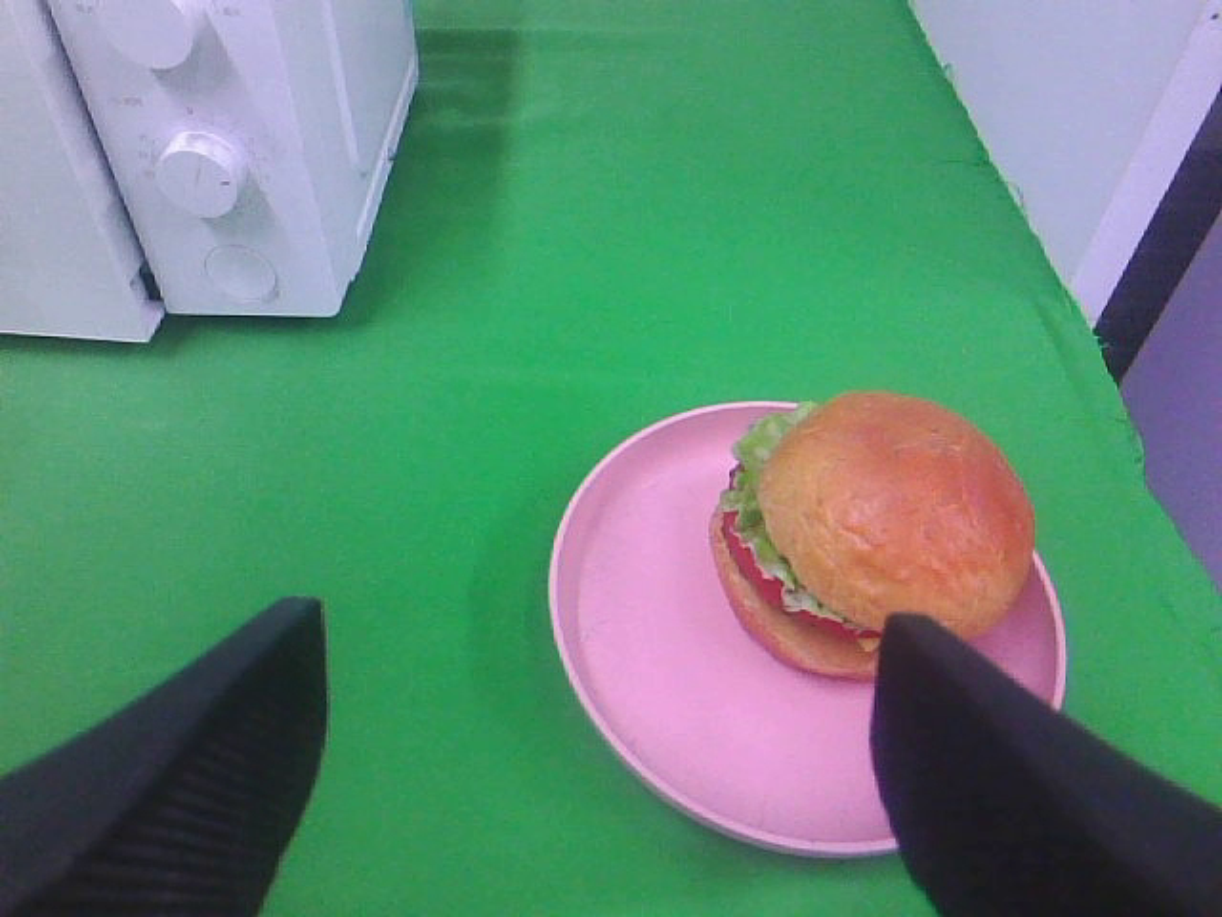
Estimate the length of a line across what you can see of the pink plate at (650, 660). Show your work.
True size: about 18.3 cm
Opposite edges: (646, 429), (766, 846)
Size in pixels = sqrt((766 - 646)^2 + (846 - 429)^2) = 434 px
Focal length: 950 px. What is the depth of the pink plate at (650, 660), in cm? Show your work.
Depth = focal length * true size / size in pixels = 950 * 18.3 / 434 = 40.1 cm
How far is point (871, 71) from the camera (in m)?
0.75
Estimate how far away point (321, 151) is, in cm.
47.7
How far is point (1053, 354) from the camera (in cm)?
52.7
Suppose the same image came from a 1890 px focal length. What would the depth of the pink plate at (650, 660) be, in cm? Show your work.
Depth = focal length * true size / size in pixels = 1890 * 18.3 / 434 = 79.7 cm
